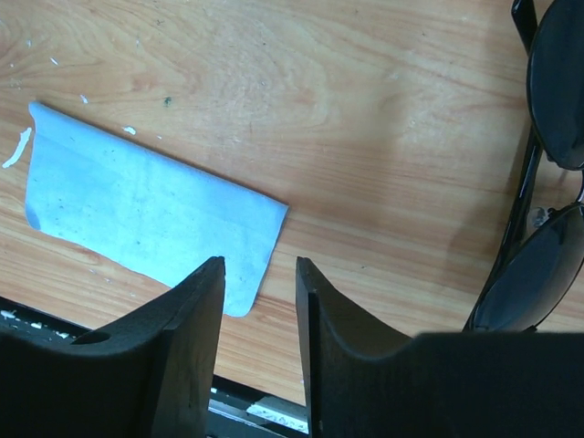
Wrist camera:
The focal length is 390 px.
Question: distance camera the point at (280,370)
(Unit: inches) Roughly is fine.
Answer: 9 inches

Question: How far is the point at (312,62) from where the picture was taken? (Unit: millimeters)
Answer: 155 millimeters

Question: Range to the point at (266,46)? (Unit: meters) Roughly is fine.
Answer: 0.16 meters

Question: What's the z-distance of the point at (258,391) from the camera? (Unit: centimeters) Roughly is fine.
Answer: 24 centimeters

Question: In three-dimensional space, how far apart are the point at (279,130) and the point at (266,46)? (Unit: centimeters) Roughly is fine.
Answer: 3 centimeters

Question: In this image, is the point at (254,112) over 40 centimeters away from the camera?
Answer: No

